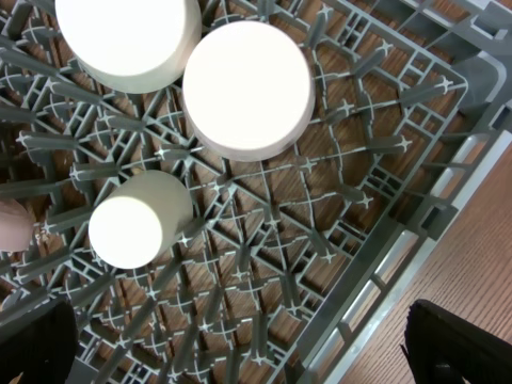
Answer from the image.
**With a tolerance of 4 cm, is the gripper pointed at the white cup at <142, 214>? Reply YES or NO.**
NO

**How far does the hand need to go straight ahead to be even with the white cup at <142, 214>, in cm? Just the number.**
15.4

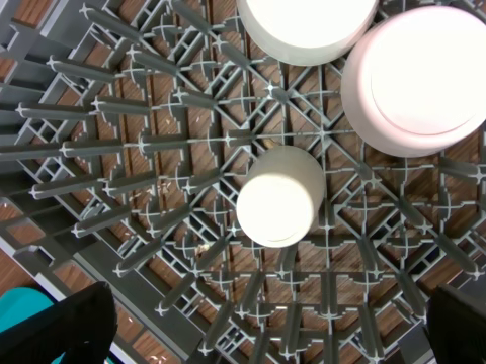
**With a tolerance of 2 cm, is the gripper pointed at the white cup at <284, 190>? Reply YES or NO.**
NO

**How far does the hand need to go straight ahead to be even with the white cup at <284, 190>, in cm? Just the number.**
13.8

